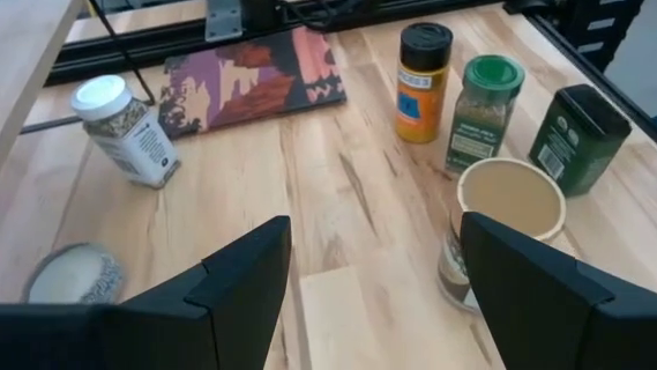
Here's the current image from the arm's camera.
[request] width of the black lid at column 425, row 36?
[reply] 0.039 meters
